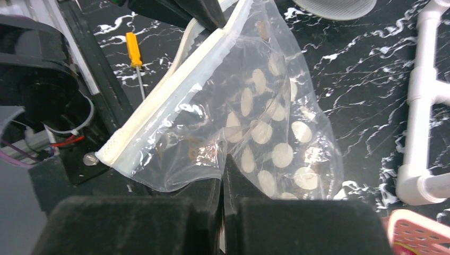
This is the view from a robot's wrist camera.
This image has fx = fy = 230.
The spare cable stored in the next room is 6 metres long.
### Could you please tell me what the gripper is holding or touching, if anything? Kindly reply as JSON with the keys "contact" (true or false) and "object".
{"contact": true, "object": "translucent pouch with pale spots and a cream-coloured top edge"}

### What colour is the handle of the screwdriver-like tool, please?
The tool's handle is yellow-orange.

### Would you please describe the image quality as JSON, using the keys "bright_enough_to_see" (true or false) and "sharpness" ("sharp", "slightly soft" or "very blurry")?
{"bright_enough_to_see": true, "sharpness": "slightly soft"}

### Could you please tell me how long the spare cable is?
6 metres

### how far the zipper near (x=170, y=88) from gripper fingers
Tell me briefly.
64 millimeters.

